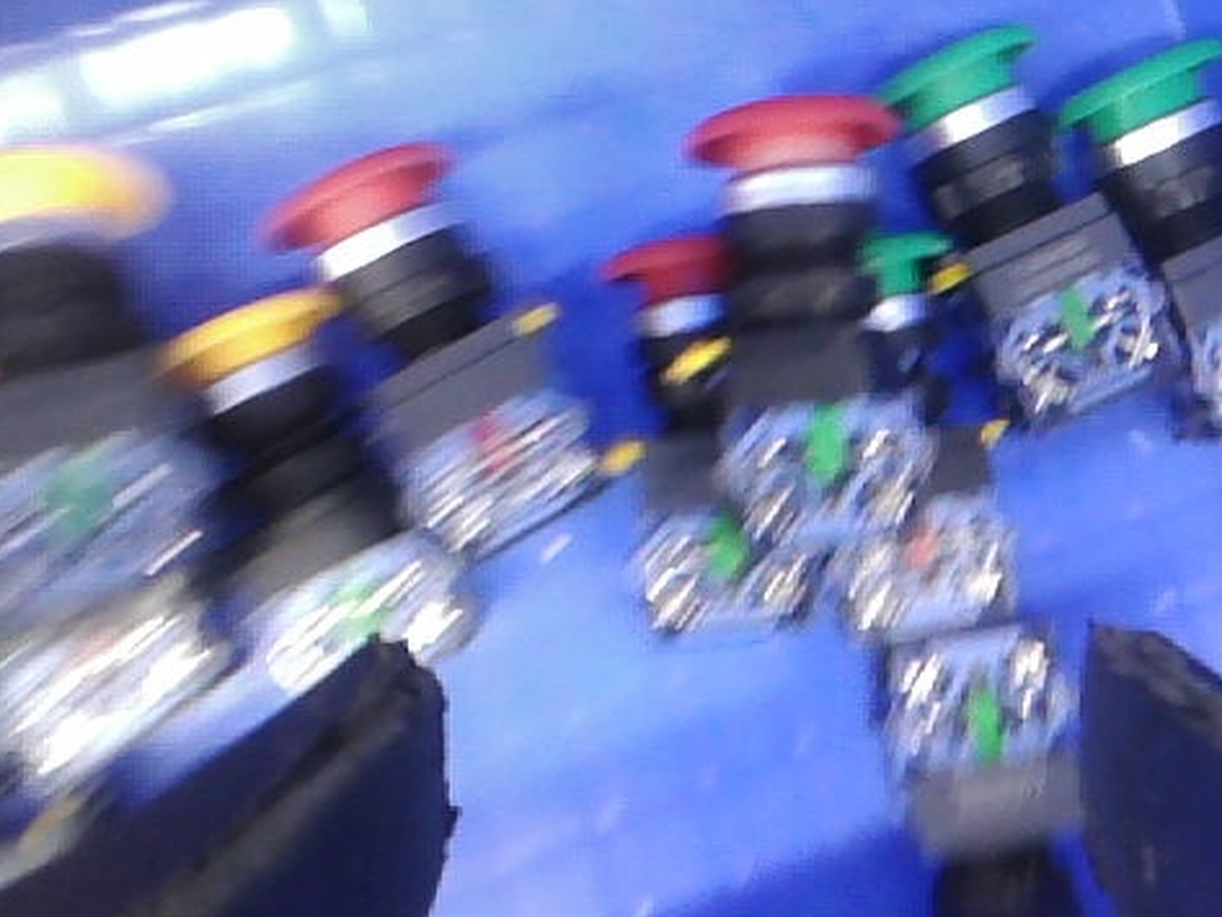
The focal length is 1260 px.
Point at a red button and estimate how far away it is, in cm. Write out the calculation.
Location: (381, 184)
Endpoints: (264, 238), (450, 154)
Size in the image = sqrt((450 - 264)^2 + (238 - 154)^2) = 204 px
True size ≈ 3.8 cm
Distance = focal length * true size / size in the image = 1260 * 3.8 / 204 = 23.5 cm
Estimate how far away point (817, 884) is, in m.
0.27
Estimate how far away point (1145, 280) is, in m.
0.25
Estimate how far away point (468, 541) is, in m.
0.24
